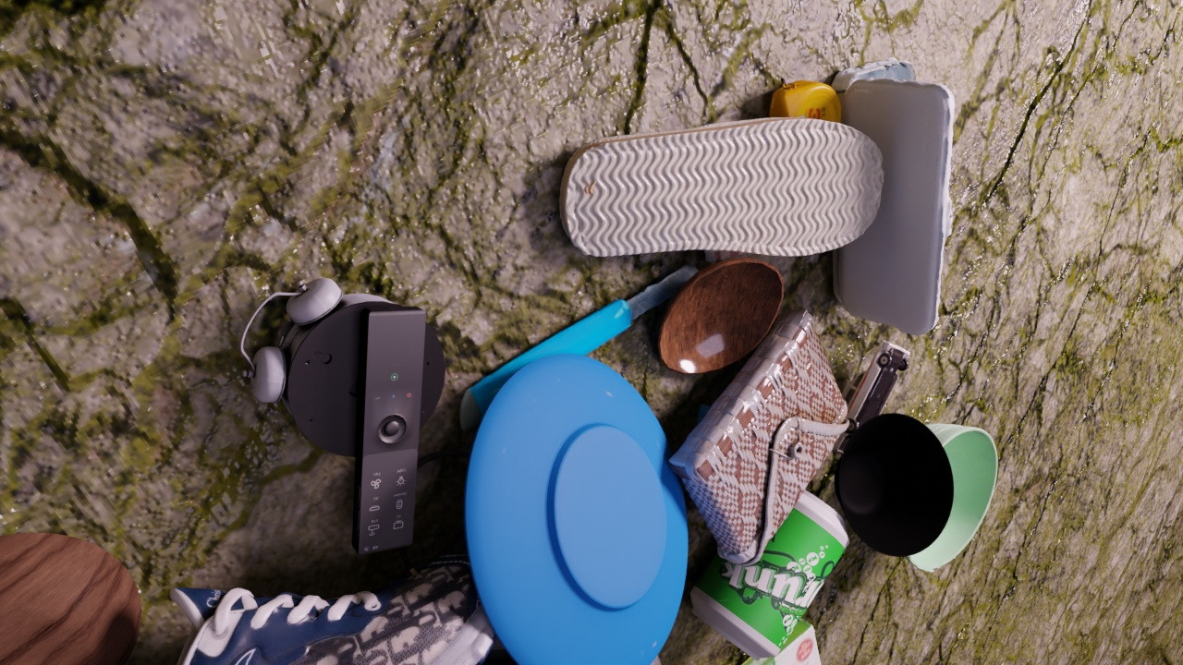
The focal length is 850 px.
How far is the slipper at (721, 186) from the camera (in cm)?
62.2
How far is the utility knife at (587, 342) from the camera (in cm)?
60.8
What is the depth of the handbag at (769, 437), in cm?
68.4
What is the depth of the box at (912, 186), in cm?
70.8
